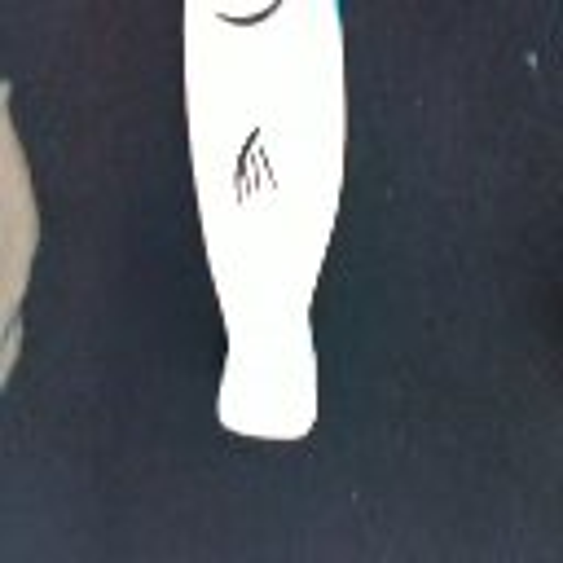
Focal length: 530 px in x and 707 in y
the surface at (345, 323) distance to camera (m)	0.134
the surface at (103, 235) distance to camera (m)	0.120
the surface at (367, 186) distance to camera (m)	0.120
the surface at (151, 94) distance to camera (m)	0.109
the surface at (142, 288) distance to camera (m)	0.126
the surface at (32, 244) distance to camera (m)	0.121
